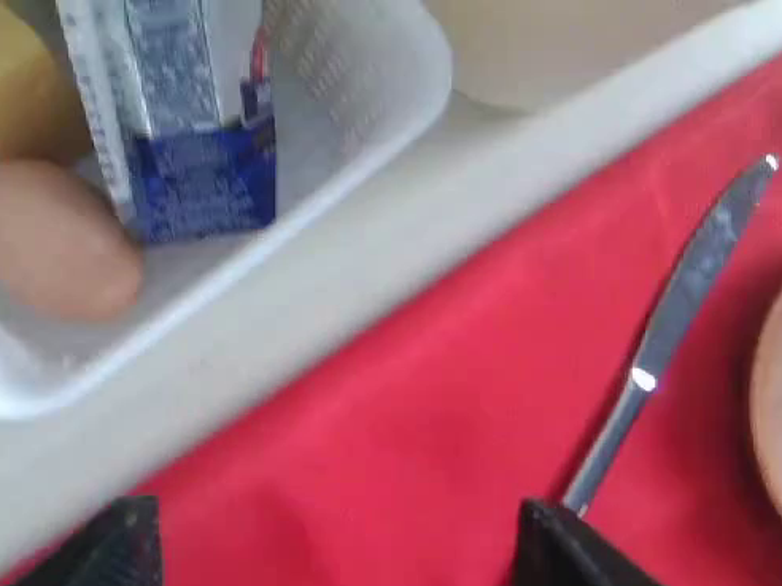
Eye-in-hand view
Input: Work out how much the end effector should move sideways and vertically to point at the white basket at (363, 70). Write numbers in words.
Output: One centimetre right, seven centimetres up
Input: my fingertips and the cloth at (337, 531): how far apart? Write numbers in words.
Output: Fifteen centimetres
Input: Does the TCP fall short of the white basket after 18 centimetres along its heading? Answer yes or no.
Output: No
